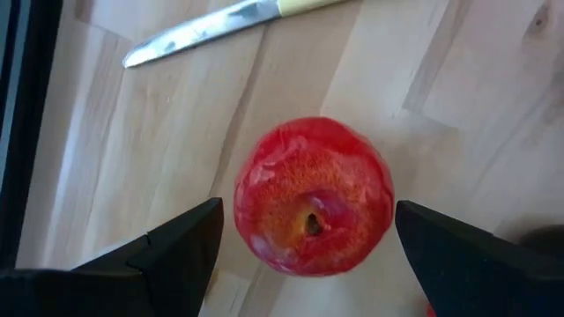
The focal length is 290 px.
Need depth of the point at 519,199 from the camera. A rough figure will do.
Its depth is about 17 centimeters.

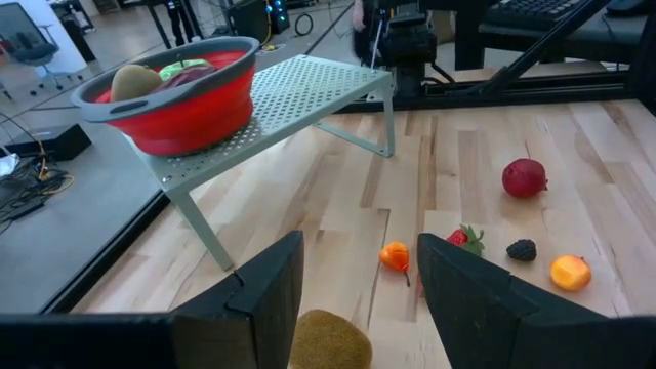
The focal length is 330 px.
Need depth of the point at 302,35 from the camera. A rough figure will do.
Its depth is about 430 centimeters.

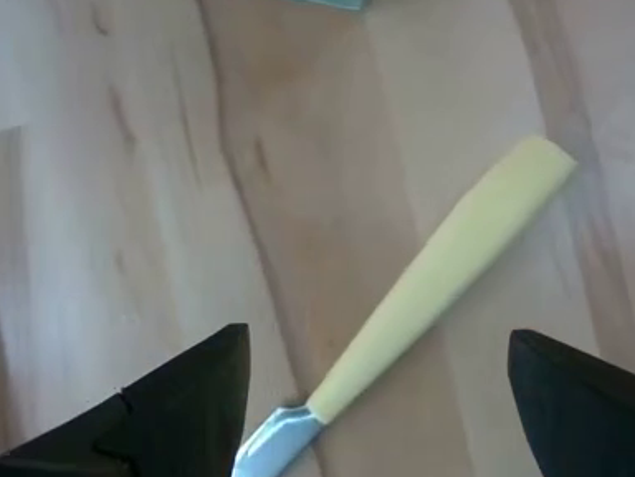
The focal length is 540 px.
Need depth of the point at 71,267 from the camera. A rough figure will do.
Its depth is about 20 centimeters.

